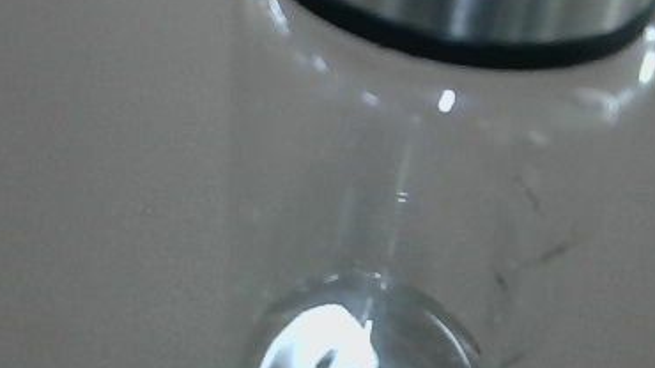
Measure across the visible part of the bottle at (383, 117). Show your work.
Physical size ~ 15.0 cm
Edges: (236, 88), (621, 164)
Apparent size = sqrt((621 - 236)**2 + (164 - 88)**2) = 392 px
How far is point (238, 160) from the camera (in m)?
0.287
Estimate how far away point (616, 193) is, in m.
0.297
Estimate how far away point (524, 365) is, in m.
0.236
